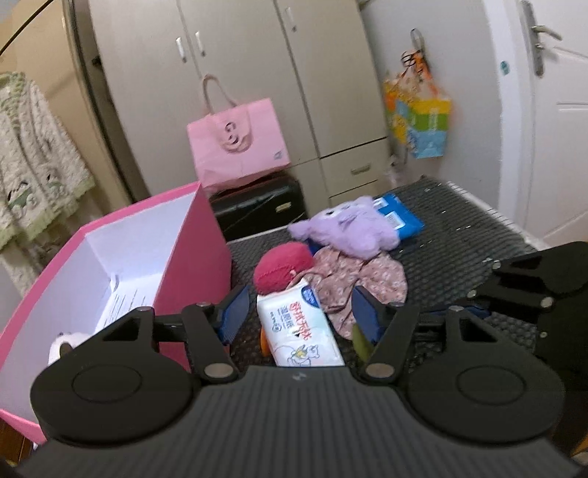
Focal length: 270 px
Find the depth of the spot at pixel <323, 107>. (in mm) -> 1018
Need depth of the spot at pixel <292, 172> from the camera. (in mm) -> 1105
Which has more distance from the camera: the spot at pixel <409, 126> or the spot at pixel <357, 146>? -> spot at pixel <357, 146>
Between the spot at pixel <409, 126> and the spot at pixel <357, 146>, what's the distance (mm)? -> 377
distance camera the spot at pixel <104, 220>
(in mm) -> 300
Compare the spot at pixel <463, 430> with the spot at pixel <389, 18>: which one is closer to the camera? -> spot at pixel <463, 430>
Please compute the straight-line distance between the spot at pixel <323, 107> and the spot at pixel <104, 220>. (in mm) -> 930
